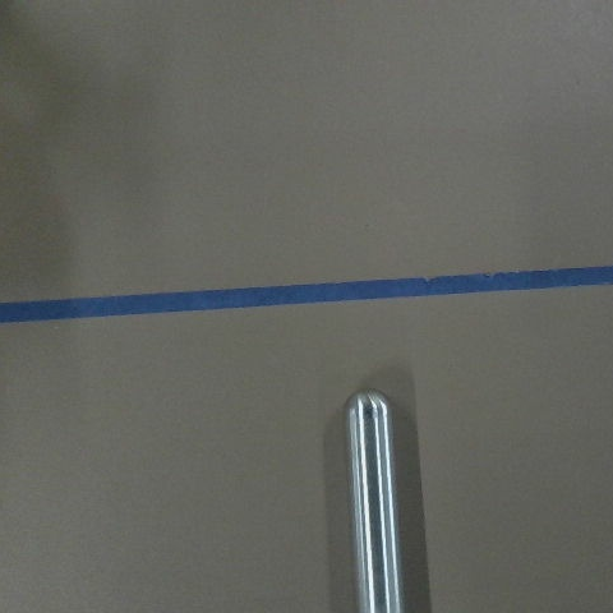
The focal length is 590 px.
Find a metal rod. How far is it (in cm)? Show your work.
Position in the image: (368, 408)
Endpoints: (352, 503), (394, 501)
Apparent size = √((394 − 352)² + (503 − 501)²) = 42 px
True size ≈ 2.0 cm
Distance = focal length × true size ÷ apparent size = 590 × 2.0 ÷ 42 = 28.1 cm
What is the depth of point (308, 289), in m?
0.299
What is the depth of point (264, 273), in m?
0.298
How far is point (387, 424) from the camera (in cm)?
28.4
